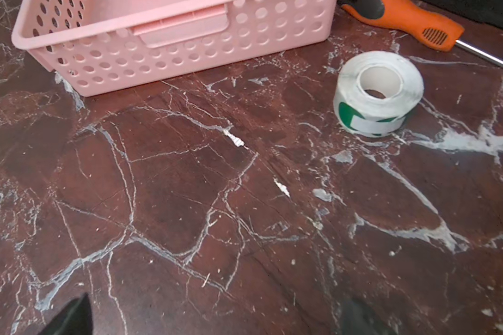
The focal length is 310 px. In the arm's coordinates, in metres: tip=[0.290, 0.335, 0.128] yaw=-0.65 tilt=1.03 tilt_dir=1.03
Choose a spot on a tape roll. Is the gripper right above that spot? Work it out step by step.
Tape roll: pixel (377, 92)
Going straight down, the gripper lands at: (246, 329)
Error right in the image ≈ 0.103 m
Error up in the image ≈ 0.139 m
Image right, in the arm's axes = (cos(yaw), sin(yaw)) = (cos(-0.65), sin(-0.65)) = (0.796, -0.605)
Image up, in the arm's axes = (-sin(yaw), cos(yaw)) = (0.605, 0.796)
Move = error right · image right + error up · image up = 0.103 · (0.796, -0.605) + 0.139 · (0.605, 0.796) = (0.166, 0.048) m
Target = tip + move = (0.290, 0.335) + (0.166, 0.048) = (0.456, 0.383) m
Distance to move = √(0.166² + 0.048²) = 0.173 m
Lined up (within 0.02 m)? 0.173 ≥ 0.02, so no
